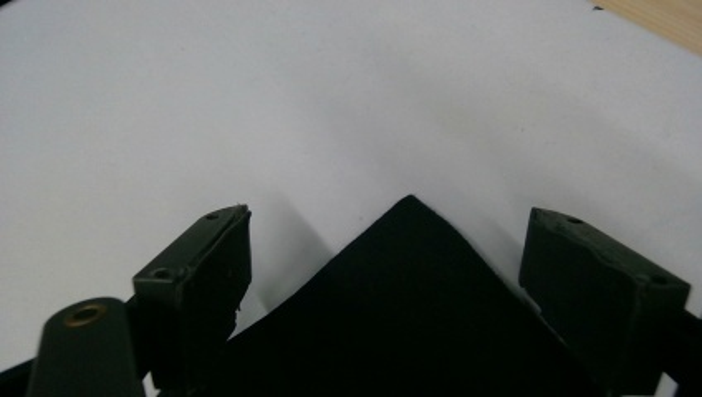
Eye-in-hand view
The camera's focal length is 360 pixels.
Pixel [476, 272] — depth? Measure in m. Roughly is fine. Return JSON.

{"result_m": 0.10}

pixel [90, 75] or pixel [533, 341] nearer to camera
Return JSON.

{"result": "pixel [533, 341]"}

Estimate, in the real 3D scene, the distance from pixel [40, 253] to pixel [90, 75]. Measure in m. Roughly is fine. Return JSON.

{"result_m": 0.08}

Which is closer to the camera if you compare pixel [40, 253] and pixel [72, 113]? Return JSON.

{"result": "pixel [40, 253]"}

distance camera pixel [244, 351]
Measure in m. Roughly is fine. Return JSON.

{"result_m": 0.08}

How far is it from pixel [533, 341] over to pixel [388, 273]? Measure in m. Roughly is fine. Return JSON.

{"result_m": 0.04}

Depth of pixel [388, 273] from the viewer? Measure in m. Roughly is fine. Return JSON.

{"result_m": 0.11}

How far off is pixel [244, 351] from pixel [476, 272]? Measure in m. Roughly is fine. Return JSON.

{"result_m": 0.06}

